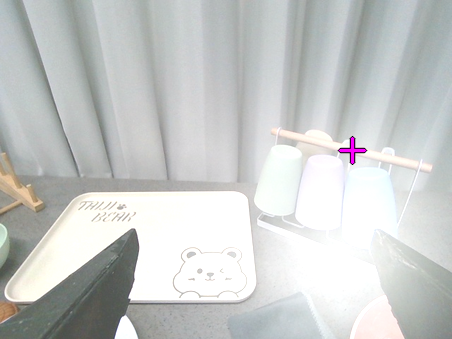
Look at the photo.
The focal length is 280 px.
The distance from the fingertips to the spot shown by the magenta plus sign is 39.3 cm.
